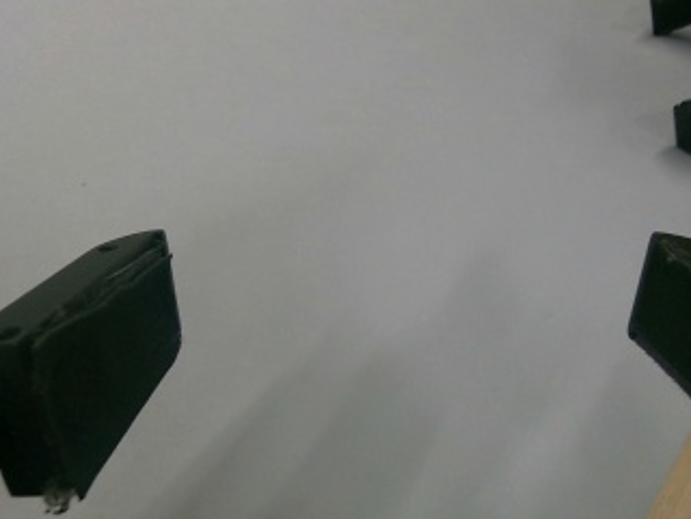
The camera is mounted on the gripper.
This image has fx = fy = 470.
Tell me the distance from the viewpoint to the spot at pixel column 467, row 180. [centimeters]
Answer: 18.2 centimeters, roughly.
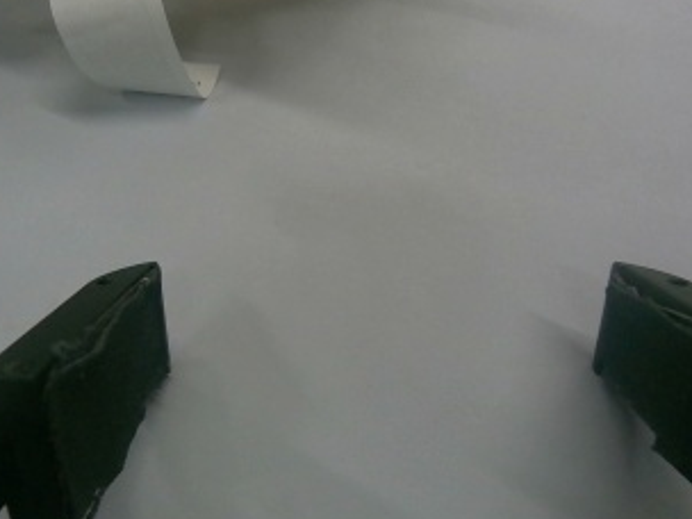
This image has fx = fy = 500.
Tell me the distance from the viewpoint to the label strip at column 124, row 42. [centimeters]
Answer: 13.7 centimeters, roughly.
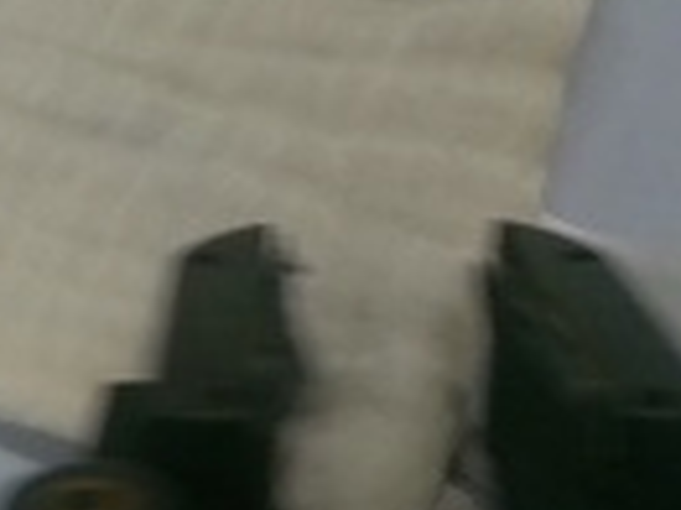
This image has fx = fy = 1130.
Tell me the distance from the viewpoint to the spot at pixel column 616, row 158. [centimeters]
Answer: 12.8 centimeters, roughly.
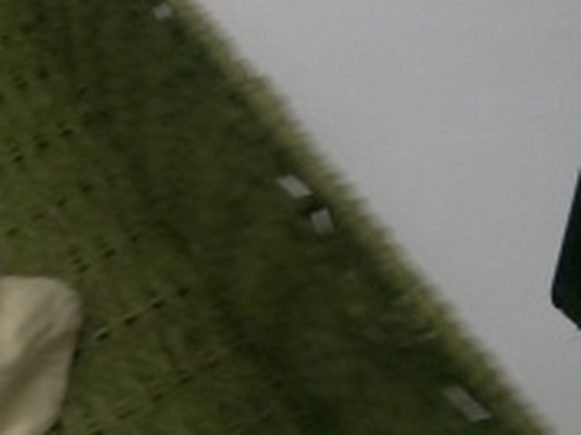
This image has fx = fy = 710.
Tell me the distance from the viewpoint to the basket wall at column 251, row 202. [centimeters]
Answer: 17.1 centimeters, roughly.
